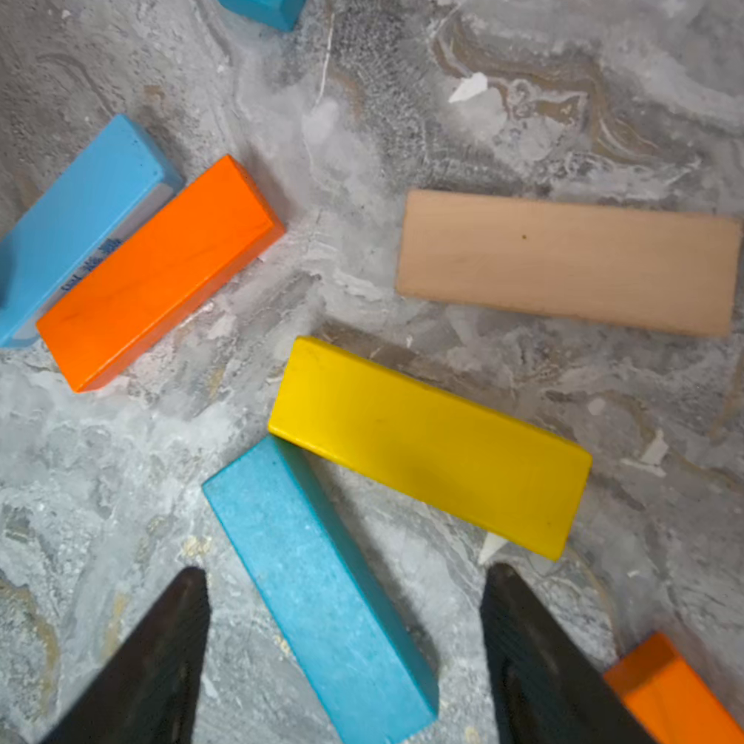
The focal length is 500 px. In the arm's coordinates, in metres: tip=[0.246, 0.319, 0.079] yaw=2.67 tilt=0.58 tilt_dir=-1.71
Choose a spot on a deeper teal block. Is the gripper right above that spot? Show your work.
Deeper teal block: at (366, 668)
Where the gripper would land: (397, 499)
Gap right in the image ≈ -0.007 m
Gap up in the image ≈ -0.043 m
Image right, in the arm's axes = (cos(yaw), sin(yaw)) = (cos(2.67), sin(2.67)) = (-0.891, 0.454)
Image up, in the arm's axes = (-sin(yaw), cos(yaw)) = (-0.454, -0.891)
Move = gap right · image right + gap up · image up = -0.007 · (-0.891, 0.454) + (-0.043) · (-0.454, -0.891) = (0.026, 0.035) m
Target = tip + move = (0.246, 0.319) + (0.026, 0.035) = (0.272, 0.354) m
Length of the move = √(0.026² + 0.035²) = 0.044 m
Lined up (within 0.02 m)? 0.044 ≥ 0.02, so no
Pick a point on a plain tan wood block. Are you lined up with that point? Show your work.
Plain tan wood block: at (583, 261)
Where the gripper would land: (397, 499)
Gap right in the image ≈ 0.055 m
Gap up in the image ≈ 0.068 m
Image right, in the arm's axes = (cos(yaw), sin(yaw)) = (cos(2.67), sin(2.67)) = (-0.891, 0.454)
Image up, in the arm's axes = (-sin(yaw), cos(yaw)) = (-0.454, -0.891)
Move = gap right · image right + gap up · image up = 0.055 · (-0.891, 0.454) + 0.068 · (-0.454, -0.891) = (-0.080, -0.036) m
Target = tip + move = (0.246, 0.319) + (-0.080, -0.036) = (0.166, 0.283) m
Length of the move = √((-0.080)² + (-0.036)²) = 0.088 m
Lined up (within 0.02 m)? 0.088 ≥ 0.02, so no
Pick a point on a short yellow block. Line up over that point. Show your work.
Short yellow block: at (445, 450)
Where the gripper would land: (397, 499)
Gap right in the image ≈ 0.016 m
Gap up in the image ≈ 0.017 m
Image right, in the arm's axes = (cos(yaw), sin(yaw)) = (cos(2.67), sin(2.67)) = (-0.891, 0.454)
Image up, in the arm's axes = (-sin(yaw), cos(yaw)) = (-0.454, -0.891)
Move = gap right · image right + gap up · image up = 0.016 · (-0.891, 0.454) + 0.017 · (-0.454, -0.891) = (-0.022, -0.008) m
Target = tip + move = (0.246, 0.319) + (-0.022, -0.008) = (0.224, 0.311) m
Length of the move = √((-0.022)² + (-0.008)²) = 0.023 m
Lined up before the move (within 0.02 m)? 0.023 ≥ 0.02, so no
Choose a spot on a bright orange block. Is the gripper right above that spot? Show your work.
Bright orange block: at (218, 224)
Where the gripper would land: (397, 499)
Gap right in the image ≈ -0.057 m
Gap up in the image ≈ 0.082 m
Image right, in the arm's axes = (cos(yaw), sin(yaw)) = (cos(2.67), sin(2.67)) = (-0.891, 0.454)
Image up, in the arm's axes = (-sin(yaw), cos(yaw)) = (-0.454, -0.891)
Move = gap right · image right + gap up · image up = -0.057 · (-0.891, 0.454) + 0.082 · (-0.454, -0.891) = (0.014, -0.099) m
Target = tip + move = (0.246, 0.319) + (0.014, -0.099) = (0.260, 0.220) m
Length of the move = √(0.014² + (-0.099)²) = 0.100 m
Lined up (within 0.02 m)? 0.100 ≥ 0.02, so no
